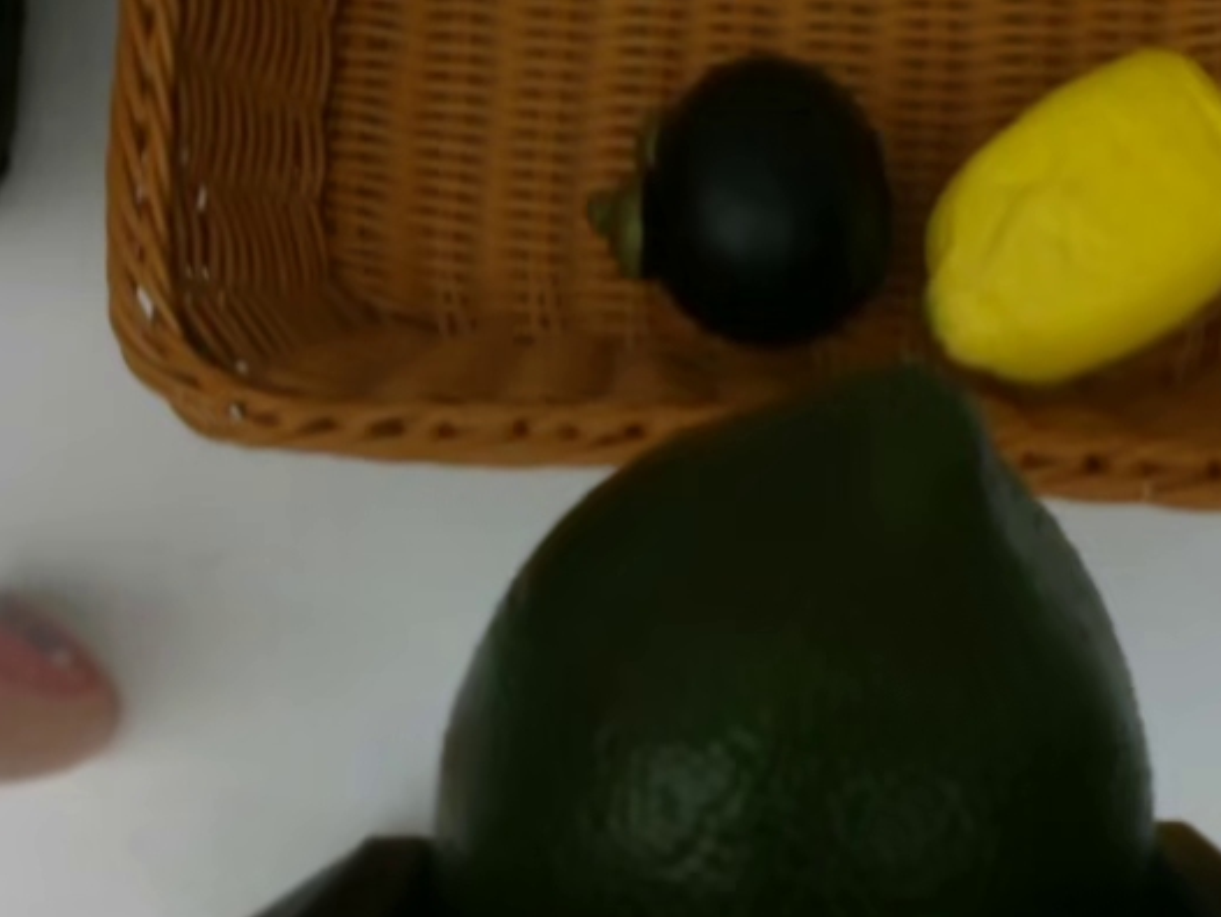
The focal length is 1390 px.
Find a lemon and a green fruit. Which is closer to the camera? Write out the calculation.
Lemon: pixel (1124, 200), depth ≈ 30.4 cm
Green fruit: pixel (795, 822), depth ≈ 8.7 cm
Comparison: 8.7 < 30.4
Closer to the camera: green fruit
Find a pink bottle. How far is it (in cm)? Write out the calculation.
Position in the image: (52, 690)
Opposite edges: (55, 623), (55, 771)
Size in the image = 771 − 623 = 148 px
Real size ≈ 3.8 cm
Distance = focal length × real size ÷ size in the image = 1390 × 3.8 ÷ 148 = 35.7 cm
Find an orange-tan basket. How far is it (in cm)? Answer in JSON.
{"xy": [360, 265], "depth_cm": 36.1}
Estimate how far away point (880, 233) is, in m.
0.33
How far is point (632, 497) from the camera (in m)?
0.10
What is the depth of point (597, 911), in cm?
9.0
